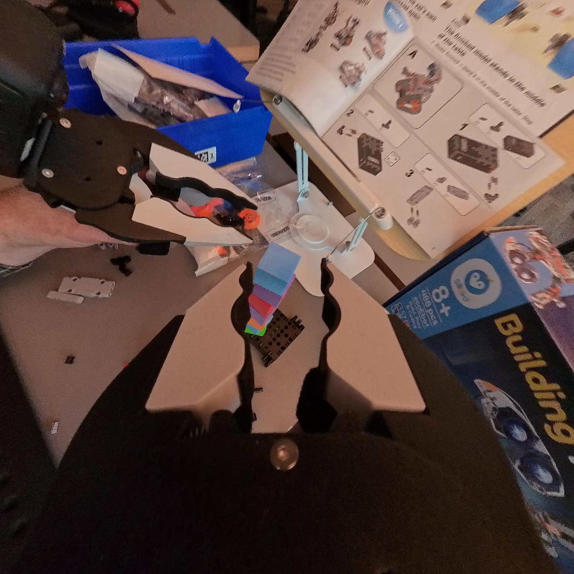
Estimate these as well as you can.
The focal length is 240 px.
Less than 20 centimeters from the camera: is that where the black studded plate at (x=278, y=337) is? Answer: no
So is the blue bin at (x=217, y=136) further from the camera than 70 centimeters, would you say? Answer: no
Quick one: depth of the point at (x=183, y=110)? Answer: roughly 37.7 centimeters
